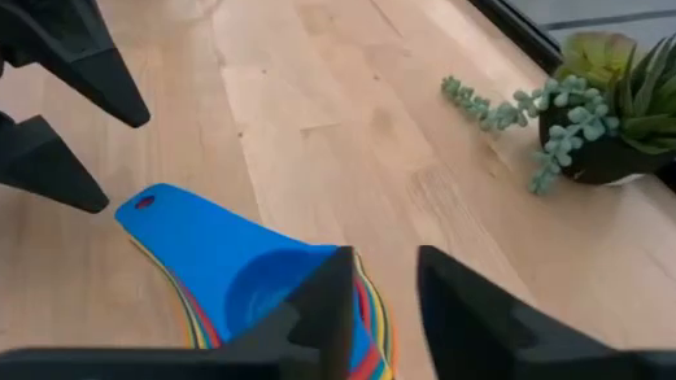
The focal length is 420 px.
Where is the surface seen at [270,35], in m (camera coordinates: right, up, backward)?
(-0.065, 0.148, -0.402)

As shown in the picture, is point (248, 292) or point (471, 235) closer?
point (248, 292)

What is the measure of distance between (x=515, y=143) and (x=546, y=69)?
0.377 feet

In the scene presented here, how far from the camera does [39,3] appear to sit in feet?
0.59

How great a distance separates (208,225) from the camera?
0.19 meters

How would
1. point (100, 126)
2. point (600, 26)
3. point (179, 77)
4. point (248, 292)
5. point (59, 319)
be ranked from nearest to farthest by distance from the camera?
point (248, 292), point (59, 319), point (100, 126), point (179, 77), point (600, 26)

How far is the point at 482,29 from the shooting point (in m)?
0.44

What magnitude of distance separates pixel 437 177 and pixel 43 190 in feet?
0.79

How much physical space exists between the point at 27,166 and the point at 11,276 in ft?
0.20

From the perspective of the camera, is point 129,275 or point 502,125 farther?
point 502,125

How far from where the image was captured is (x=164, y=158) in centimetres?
29.3

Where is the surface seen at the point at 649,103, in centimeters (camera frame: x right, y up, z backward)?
(17.9, 5.0, -23.6)

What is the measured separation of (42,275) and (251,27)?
0.931 feet

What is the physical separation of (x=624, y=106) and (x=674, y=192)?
0.359ft

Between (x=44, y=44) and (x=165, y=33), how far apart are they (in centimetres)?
24.1

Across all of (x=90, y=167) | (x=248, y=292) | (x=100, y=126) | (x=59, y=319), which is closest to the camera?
(x=248, y=292)

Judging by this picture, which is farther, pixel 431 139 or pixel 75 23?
pixel 431 139

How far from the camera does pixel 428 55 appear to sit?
398mm

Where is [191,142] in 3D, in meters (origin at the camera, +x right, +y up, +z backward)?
(-0.107, 0.035, -0.306)

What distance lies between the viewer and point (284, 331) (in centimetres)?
6.2

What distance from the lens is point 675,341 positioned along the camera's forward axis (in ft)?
0.75

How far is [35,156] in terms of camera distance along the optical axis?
0.23m

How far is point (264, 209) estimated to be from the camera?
0.27m
